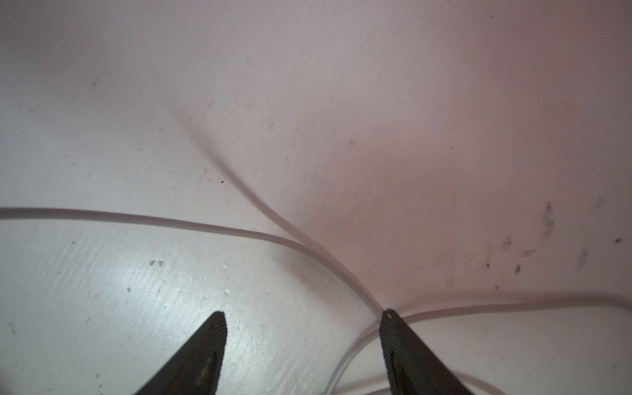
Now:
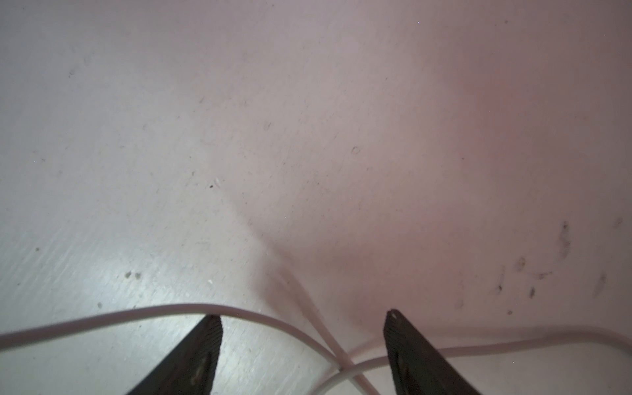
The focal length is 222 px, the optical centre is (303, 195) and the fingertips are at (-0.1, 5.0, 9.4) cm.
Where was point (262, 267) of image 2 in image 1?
[270, 252]
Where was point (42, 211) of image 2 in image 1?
[75, 208]
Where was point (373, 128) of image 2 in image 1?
[368, 123]
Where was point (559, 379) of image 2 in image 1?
[545, 342]
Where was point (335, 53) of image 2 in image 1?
[331, 54]
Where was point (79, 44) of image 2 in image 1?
[99, 58]
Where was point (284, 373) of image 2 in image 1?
[293, 345]
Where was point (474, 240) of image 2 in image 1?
[462, 222]
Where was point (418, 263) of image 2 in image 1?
[411, 244]
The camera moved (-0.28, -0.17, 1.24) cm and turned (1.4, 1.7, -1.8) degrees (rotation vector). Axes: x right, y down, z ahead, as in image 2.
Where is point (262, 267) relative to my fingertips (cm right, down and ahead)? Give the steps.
In image 1: (270, 252)
Lens distortion: small
With the camera's turn undone = (270, 252) rotated by (-1.4, -1.7, 1.8) degrees = (261, 257)
Disparity in y = 257 - 267 = -10 px
Pixels from centre = 257 - 195 = 62 px
Depth = (focal length · move down - pixels from centre · move ahead) / disparity = (222 · (-0.17) - 62 · 1.24) / (-10) = (-37.74 - 76.88) / (-10) = -114.62 / (-10) = 11.5 cm
Right of the camera ≈ -2.1 cm
Down from the camera ≈ 3.5 cm
From the fingertips = (right, down, depth) - fingertips = (-2.1, 3.5, 11.5) - (-0.1, 5.0, 9.4) = (-2.0, -1.5, 2.1) cm
Between the fingers? no
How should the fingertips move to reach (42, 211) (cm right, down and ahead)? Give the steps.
In image 1: (75, 208)
Lens distortion: small
With the camera's turn undone = (75, 208) rotated by (-1.4, -1.7, 1.8) degrees = (60, 206)
Disparity in x = 60 - 42 = 18 px
Pixels from centre = 60 - 303 = -243 px
Depth = (focal length · move right - pixels from centre · move ahead) / disparity = (222 · (-0.28) - (-243) · 1.24) / 18 = (-62.16 - (-301.32)) / 18 = 239.16 / 18 = 13.3 cm
Right of the camera = (x - centre x) · depth / focal length = (42 - 303) · 13.3 / 222 = -15.6 cm
Down from the camera = (y - centre y) · depth / focal length = (211 - 195) · 13.3 / 222 = 1.0 cm
From the fingertips = (right, down, depth) - fingertips = (-15.6, 1.0, 13.3) - (-0.1, 5.0, 9.4) = (-15.5, -4.0, 3.9) cm
Between the fingers? no
